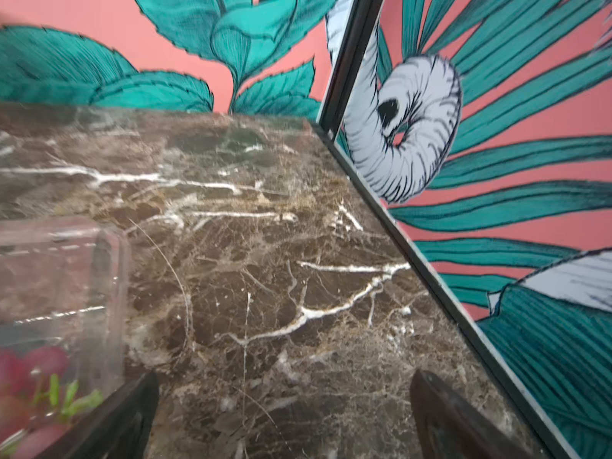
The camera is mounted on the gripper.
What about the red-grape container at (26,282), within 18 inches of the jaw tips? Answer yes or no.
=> Yes.
